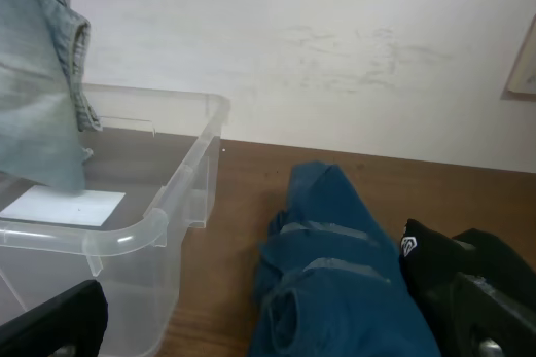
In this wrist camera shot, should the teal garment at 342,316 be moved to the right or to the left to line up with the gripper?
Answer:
Left
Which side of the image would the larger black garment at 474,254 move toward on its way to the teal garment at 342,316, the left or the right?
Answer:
Left
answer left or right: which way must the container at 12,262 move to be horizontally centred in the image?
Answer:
Right
